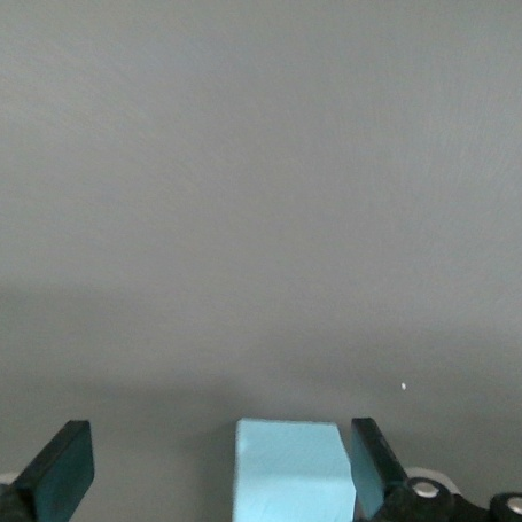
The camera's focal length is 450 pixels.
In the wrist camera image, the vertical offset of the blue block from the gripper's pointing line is 43 millimeters down.
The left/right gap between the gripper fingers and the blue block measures 31 millimeters right.
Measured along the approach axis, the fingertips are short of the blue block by 45 millimeters.
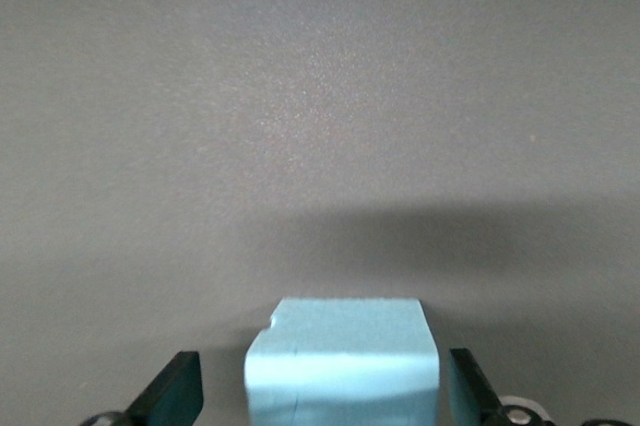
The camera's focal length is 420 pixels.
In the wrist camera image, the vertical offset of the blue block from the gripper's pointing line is 22 millimeters up.
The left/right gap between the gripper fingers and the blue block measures 8 millimeters right.
